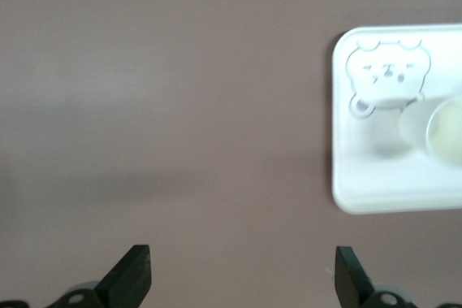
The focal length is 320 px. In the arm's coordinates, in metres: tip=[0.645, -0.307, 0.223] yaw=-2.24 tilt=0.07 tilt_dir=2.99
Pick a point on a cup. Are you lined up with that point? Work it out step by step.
Cup: at (459, 128)
Spot straight below the gripper: (247, 166)
Offset right in the image ~ 0.246 m
Offset up in the image ~ 0.045 m
Image right, in the arm's axes = (cos(yaw), sin(yaw)) = (cos(-2.24), sin(-2.24)) = (-0.620, -0.784)
Image up, in the arm's axes = (-sin(yaw), cos(yaw)) = (0.784, -0.620)
Move = offset right * image right + offset up * image up = 0.246 * (-0.620, -0.784) + 0.045 * (0.784, -0.620) = (-0.117, -0.221) m
Goal = tip + move = (0.645, -0.307) + (-0.117, -0.221) = (0.528, -0.528) m
Length of the move = sqrt((-0.117)**2 + (-0.221)**2) = 0.250 m
Lined up (within 0.02 m)? 0.250 >= 0.02, so no
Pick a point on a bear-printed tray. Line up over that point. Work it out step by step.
Bear-printed tray: at (386, 67)
Spot straight below the gripper: (247, 166)
Offset right in the image ~ 0.169 m
Offset up in the image ~ 0.117 m
Image right, in the arm's axes = (cos(yaw), sin(yaw)) = (cos(-2.24), sin(-2.24)) = (-0.620, -0.784)
Image up, in the arm's axes = (-sin(yaw), cos(yaw)) = (0.784, -0.620)
Move = offset right * image right + offset up * image up = 0.169 * (-0.620, -0.784) + 0.117 * (0.784, -0.620) = (-0.013, -0.205) m
Goal = tip + move = (0.645, -0.307) + (-0.013, -0.205) = (0.632, -0.512) m
Length of the move = sqrt((-0.013)**2 + (-0.205)**2) = 0.205 m
Lined up before moving (within 0.02 m)? 0.205 >= 0.02, so no
